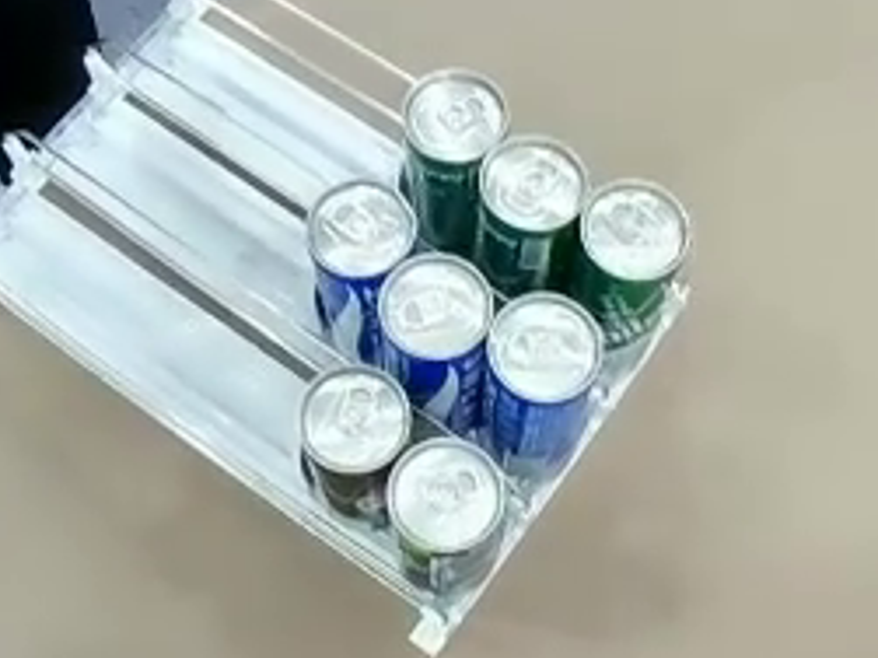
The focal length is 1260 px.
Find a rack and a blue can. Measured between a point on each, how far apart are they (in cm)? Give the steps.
Rack: at (141, 239), depth ≈ 72.6 cm
Blue can: at (543, 344), depth ≈ 56.0 cm
Offset in the image plane ≈ 23.5 cm
Depth offset = 72.6 - 56.0 = 16.6 cm
Total distance = √(offset in the image plane² + depth offset²) = √(23.5² + 16.6²) = 28.8 cm
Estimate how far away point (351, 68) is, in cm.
77.1
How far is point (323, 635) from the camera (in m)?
0.658
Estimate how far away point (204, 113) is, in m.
0.754
